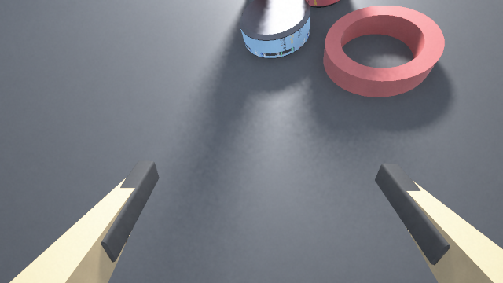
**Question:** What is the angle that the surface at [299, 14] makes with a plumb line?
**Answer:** 89 degrees

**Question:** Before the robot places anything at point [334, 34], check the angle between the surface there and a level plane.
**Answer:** 0 degrees

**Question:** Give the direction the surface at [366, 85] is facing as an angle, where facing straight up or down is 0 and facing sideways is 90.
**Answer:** 90 degrees

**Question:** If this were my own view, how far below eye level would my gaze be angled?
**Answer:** 61 degrees

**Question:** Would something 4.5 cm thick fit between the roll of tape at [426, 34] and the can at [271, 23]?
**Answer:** No

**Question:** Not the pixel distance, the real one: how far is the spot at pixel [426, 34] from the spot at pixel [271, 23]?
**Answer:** 15.5 cm

